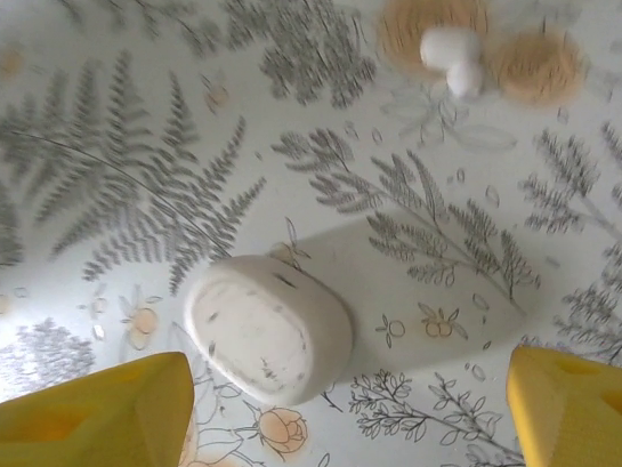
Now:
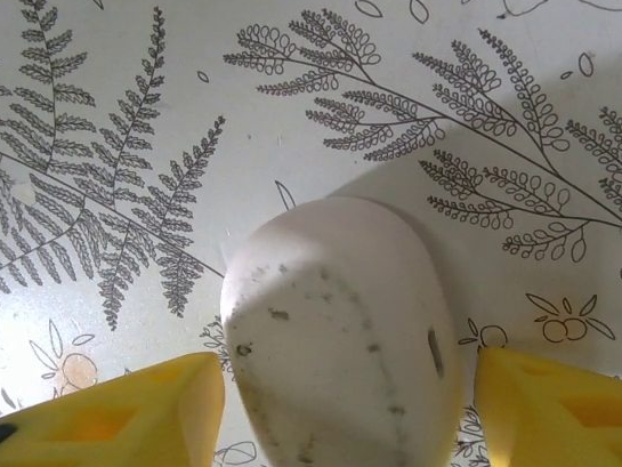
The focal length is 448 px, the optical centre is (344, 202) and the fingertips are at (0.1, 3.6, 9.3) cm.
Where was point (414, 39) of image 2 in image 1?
[373, 151]
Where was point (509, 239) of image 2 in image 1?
[411, 268]
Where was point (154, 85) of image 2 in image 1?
[231, 156]
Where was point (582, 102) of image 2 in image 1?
[457, 194]
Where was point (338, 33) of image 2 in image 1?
[333, 142]
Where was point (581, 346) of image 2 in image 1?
[447, 341]
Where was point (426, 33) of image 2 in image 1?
[379, 148]
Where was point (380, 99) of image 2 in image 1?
[350, 180]
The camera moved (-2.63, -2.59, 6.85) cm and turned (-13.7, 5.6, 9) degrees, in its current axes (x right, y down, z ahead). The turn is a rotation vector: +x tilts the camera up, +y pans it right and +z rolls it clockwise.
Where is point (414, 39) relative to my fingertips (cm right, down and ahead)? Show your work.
In image 1: (373, 151)
Lens distortion: small
Corrected for the turn = (373, 151) rotated by (13.7, -5.6, -9) degrees = (312, 37)
Parallax in x = 312 - 414 = -102 px
Pixels from centre = 312 - 344 = -32 px
Depth = (focal length * move right - pixels from centre * move ahead) / parallax = (448 * (-2.63) - (-32) * 6.85) / (-102) = (-1178.24 - (-219.2)) / (-102) = -959.04 / (-102) = 9.4 cm
Right of the camera = (x - centre x) * depth / focal length = (414 - 344) * 9.4 / 448 = 1.5 cm
Down from the camera = (y - centre y) * depth / focal length = (39 - 202) * 9.4 / 448 = -3.4 cm
Offset = (right, down, depth) - fingertips = (1.5, -3.4, 9.4) - (0.1, 3.6, 9.3) = (1.4, -7.0, 0.1) cm
Between the fingers? no
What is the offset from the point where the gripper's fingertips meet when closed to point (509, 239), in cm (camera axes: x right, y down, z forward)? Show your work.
In image 1: (411, 268)
Lens distortion: small
Corrected for the turn = (411, 268) rotated by (13.7, -5.6, -9) degrees = (367, 153)
Parallax in x = 367 - 509 = -142 px
Pixels from centre = 367 - 344 = 23 px
Depth = (focal length * move right - pixels from centre * move ahead) / parallax = (448 * (-2.63) - 23 * 6.85) / (-142) = (-1178.24 - 157.55) / (-142) = -1335.79 / (-142) = 9.4 cm
Right of the camera = (x - centre x) * depth / focal length = (509 - 344) * 9.4 / 448 = 3.5 cm
Down from the camera = (y - centre y) * depth / focal length = (239 - 202) * 9.4 / 448 = 0.8 cm
Offset = (right, down, depth) - fingertips = (3.5, 0.8, 9.4) - (0.1, 3.6, 9.3) = (3.4, -2.8, 0.1) cm
Between the fingers? no
